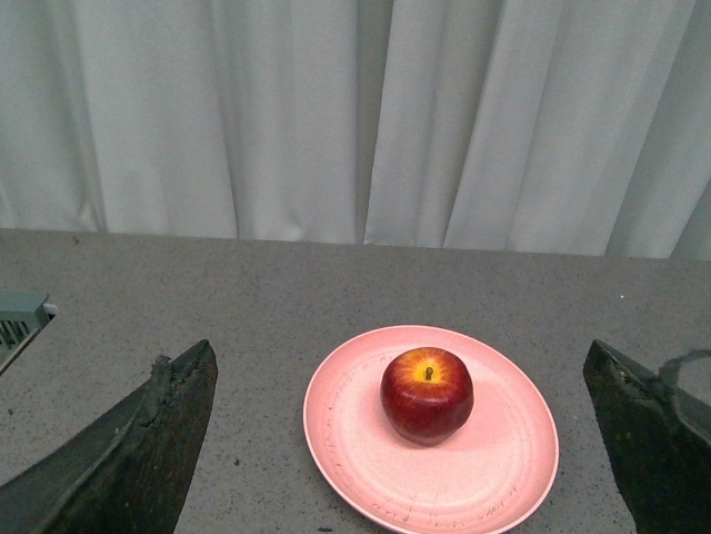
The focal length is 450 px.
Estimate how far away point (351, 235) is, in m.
0.703
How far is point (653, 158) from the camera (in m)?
0.651
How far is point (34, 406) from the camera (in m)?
0.420
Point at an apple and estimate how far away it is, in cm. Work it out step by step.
Position in the image: (426, 386)
Edges: (406, 351), (448, 437)
Apparent size = √((448 − 406)² + (437 − 351)²) = 96 px
Physical size ≈ 7.9 cm
Distance from the camera = focal length × physical size ÷ apparent size = 450 × 7.9 ÷ 96 = 37.0 cm
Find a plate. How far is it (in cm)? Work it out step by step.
Position in the image: (478, 483)
Edges: (304, 429), (556, 429)
Apparent size = 556 − 304 = 252 px
Physical size ≈ 22.3 cm
Distance from the camera = focal length × physical size ÷ apparent size = 450 × 22.3 ÷ 252 = 39.8 cm
